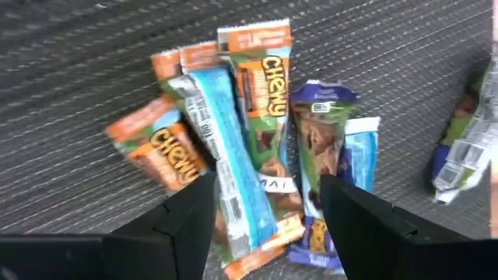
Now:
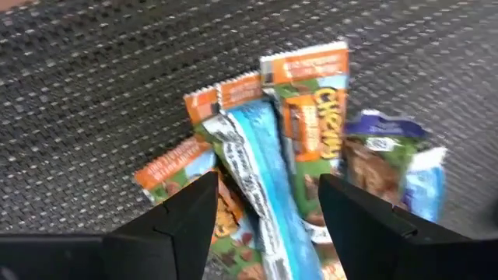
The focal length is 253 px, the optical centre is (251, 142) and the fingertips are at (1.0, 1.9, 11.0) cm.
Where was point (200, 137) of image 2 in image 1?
[166, 95]
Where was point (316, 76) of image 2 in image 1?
[264, 47]
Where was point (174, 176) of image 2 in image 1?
[144, 131]
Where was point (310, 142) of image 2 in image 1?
[260, 101]
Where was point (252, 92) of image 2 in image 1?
[210, 58]
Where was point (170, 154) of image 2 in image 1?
[140, 112]
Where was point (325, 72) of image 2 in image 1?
[272, 44]
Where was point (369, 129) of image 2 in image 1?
[313, 96]
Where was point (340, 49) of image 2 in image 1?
[284, 26]
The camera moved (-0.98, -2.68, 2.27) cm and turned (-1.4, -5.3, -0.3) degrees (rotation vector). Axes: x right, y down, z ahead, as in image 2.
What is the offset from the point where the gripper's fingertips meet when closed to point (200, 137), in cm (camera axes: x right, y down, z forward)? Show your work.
Match in image 1: (166, 95)
Lens distortion: small
Corrected for the turn = (166, 95) rotated by (1.4, 5.3, 0.3) degrees = (191, 90)
Disparity in y = 90 - 137 = -47 px
Pixels from centre = 90 - 142 = -52 px
Depth = (focal length × move down - pixels from centre × move ahead) / disparity = (253 × (-2.68) - (-52) × 2.27) / (-47) = (-678.04 - (-118.04)) / (-47) = -560 / (-47) = 11.9 cm
Right of the camera = (x - centre x) × depth / focal length = (200 - 251) × 11.9 / 253 = -2.4 cm
Down from the camera = (y - centre y) × depth / focal length = (137 - 142) × 11.9 / 253 = -0.2 cm
From the fingertips = (right, down, depth) - fingertips = (-2.4, -0.2, 11.9) - (1.0, 1.9, 11.0) = (-3.4, -2.1, 0.9) cm
Between the fingers? no
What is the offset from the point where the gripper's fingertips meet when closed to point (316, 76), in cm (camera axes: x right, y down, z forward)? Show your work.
Match in image 1: (264, 47)
Lens distortion: small
Corrected for the turn = (264, 47) rotated by (1.4, 5.3, 0.3) degrees = (288, 39)
Disparity in y = 39 - 76 = -37 px
Pixels from centre = 39 - 142 = -103 px
Depth = (focal length × move down - pixels from centre × move ahead) / disparity = (253 × (-2.68) - (-103) × 2.27) / (-37) = (-678.04 - (-233.81)) / (-37) = -444.23 / (-37) = 12.0 cm
Right of the camera = (x - centre x) × depth / focal length = (316 - 251) × 12.0 / 253 = 3.1 cm
Down from the camera = (y - centre y) × depth / focal length = (76 - 142) × 12.0 / 253 = -3.1 cm
From the fingertips = (right, down, depth) - fingertips = (3.1, -3.1, 12.0) - (1.0, 1.9, 11.0) = (2.1, -5.0, 1.0) cm
Between the fingers? no
